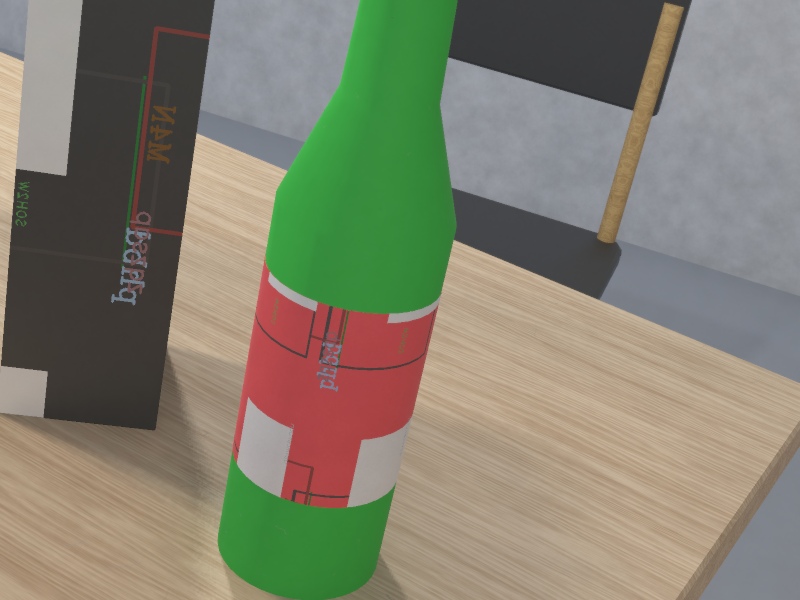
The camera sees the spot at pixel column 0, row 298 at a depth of 23.9 in.
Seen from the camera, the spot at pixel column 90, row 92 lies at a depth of 18.4 in.
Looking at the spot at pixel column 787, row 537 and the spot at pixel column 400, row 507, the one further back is the spot at pixel column 787, row 537.
